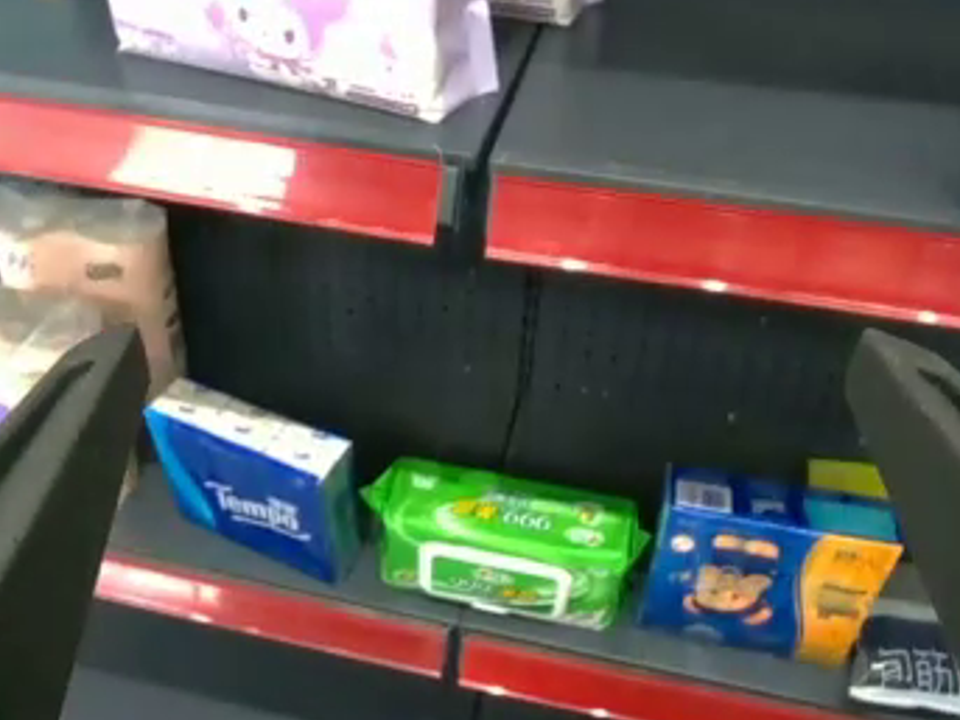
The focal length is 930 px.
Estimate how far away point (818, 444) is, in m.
0.818
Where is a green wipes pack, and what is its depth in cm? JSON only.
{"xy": [513, 547], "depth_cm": 63.7}
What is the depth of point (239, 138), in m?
0.448
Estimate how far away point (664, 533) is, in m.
0.628
